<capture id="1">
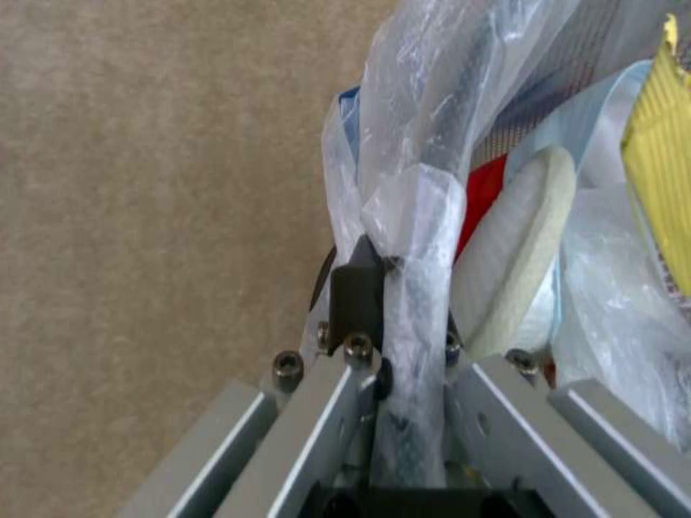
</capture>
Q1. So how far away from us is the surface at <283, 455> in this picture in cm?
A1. 6.7cm.

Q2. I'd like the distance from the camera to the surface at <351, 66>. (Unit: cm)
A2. 49.4cm.

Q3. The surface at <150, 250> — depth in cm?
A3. 37.5cm.

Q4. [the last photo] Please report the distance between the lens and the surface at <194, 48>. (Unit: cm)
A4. 43.1cm.

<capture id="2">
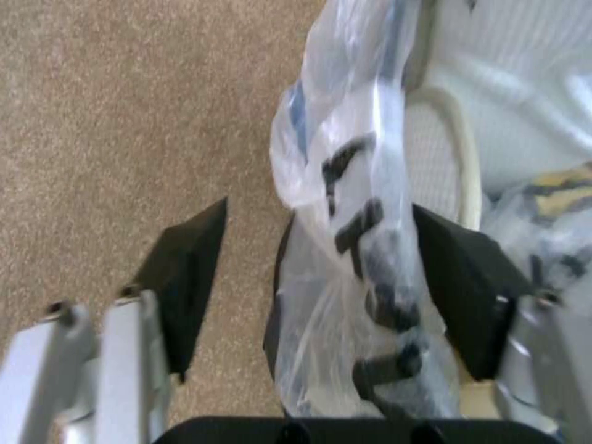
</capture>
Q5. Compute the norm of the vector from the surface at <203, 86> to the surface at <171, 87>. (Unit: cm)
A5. 3.5cm.

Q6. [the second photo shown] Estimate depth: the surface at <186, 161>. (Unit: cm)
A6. 33.2cm.

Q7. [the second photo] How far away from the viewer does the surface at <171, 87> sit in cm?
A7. 34.1cm.

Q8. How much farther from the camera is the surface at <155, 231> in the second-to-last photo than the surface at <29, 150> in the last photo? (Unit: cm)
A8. 8.3cm.

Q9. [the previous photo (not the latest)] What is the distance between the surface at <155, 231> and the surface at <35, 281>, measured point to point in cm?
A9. 11.3cm.

